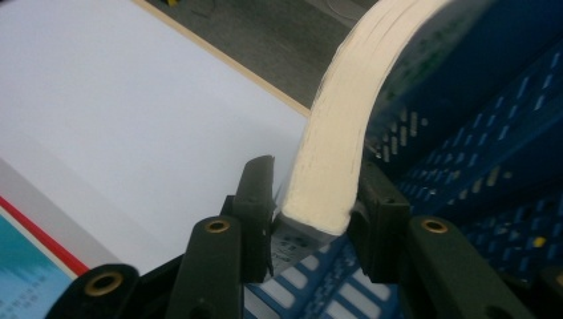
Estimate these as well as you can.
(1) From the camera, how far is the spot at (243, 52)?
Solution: 128.2 centimetres
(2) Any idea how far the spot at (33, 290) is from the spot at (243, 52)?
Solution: 119.7 centimetres
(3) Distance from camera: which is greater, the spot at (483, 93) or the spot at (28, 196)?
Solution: The spot at (28, 196)
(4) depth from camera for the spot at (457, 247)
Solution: 6.1 centimetres
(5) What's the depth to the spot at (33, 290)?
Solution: 23.9 centimetres
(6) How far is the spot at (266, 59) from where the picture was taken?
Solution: 128.2 centimetres
